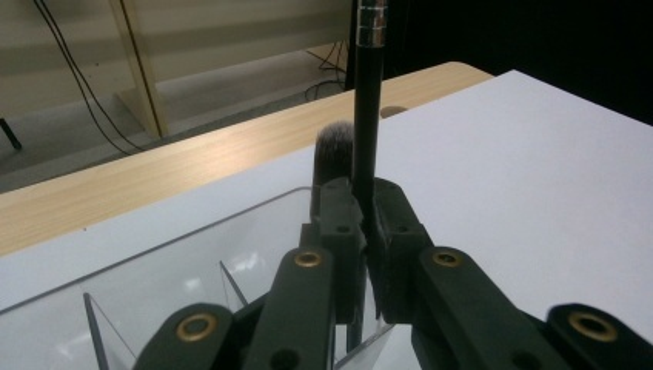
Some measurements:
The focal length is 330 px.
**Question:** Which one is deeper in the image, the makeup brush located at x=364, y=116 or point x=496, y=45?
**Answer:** point x=496, y=45

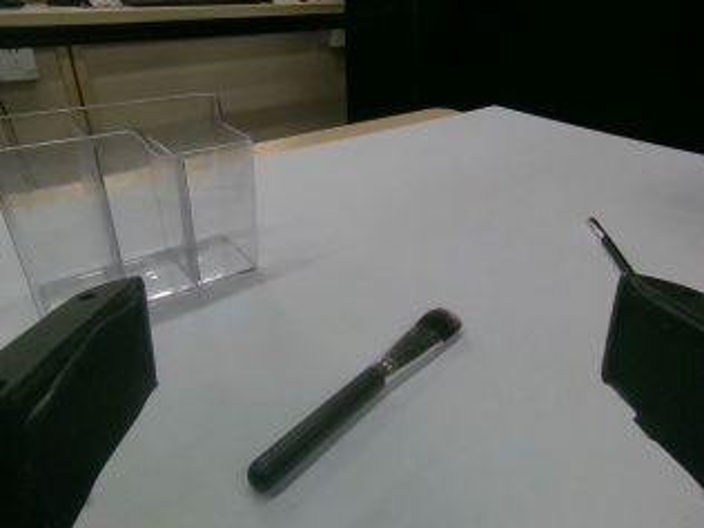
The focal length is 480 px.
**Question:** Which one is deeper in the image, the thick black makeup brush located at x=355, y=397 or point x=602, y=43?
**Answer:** point x=602, y=43

